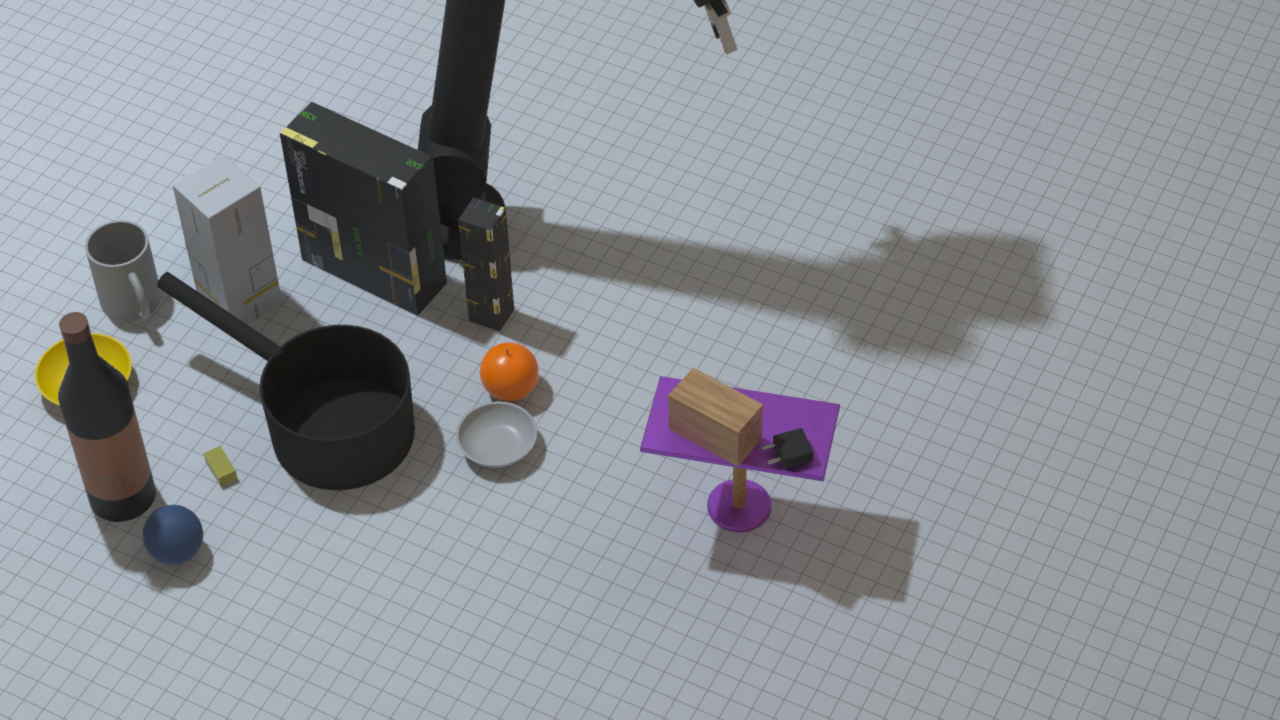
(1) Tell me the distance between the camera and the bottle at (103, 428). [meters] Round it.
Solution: 2.8
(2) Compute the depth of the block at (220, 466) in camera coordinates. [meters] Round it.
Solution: 3.0
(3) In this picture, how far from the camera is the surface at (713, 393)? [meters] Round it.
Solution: 2.8
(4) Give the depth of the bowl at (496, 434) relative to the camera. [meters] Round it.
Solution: 3.0
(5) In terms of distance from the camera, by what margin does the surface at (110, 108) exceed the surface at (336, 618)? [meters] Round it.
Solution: 0.5
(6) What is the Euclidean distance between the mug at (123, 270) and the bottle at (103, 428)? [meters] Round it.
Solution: 0.3
